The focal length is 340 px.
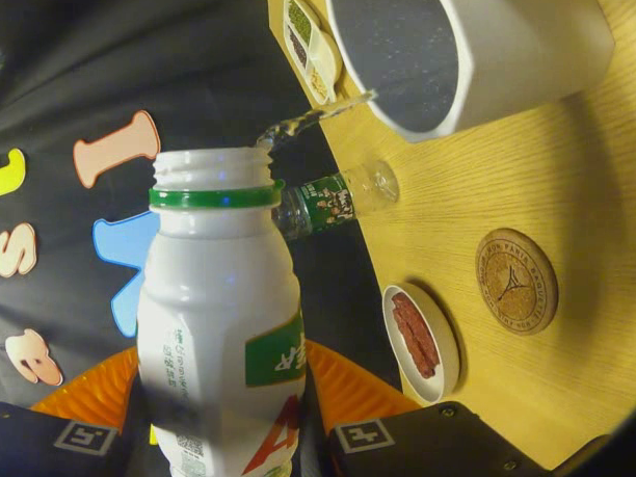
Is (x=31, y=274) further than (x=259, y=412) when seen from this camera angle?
Yes

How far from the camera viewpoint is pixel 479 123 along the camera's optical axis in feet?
0.27

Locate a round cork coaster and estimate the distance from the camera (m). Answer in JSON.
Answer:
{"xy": [515, 281], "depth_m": 0.234}

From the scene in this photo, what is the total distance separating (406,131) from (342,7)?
0.230 ft

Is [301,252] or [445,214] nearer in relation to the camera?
[445,214]

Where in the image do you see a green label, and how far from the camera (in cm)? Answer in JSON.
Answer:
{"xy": [339, 201], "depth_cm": 40.7}

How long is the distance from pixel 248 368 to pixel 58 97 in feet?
3.97

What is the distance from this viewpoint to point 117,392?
8.3cm

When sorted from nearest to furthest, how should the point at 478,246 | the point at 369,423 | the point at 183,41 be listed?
1. the point at 369,423
2. the point at 478,246
3. the point at 183,41

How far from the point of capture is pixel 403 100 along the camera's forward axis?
4.42 inches

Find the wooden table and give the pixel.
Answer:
(607, 163)

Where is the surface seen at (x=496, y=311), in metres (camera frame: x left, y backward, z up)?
(-0.166, -0.273, -0.077)

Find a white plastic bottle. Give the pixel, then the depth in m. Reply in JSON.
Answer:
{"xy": [222, 319], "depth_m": 0.081}

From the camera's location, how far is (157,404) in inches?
3.60

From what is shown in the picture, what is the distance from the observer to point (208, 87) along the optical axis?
0.84 m

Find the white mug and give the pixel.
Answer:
[451,33]

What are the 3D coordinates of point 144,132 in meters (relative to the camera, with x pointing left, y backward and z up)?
(0.483, -0.835, 0.347)

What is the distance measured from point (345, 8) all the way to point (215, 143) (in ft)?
2.63

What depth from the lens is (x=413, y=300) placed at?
0.40 metres

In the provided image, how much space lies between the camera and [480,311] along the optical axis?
1.011 feet

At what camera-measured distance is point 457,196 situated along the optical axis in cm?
30.0

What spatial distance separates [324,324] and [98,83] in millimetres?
1052
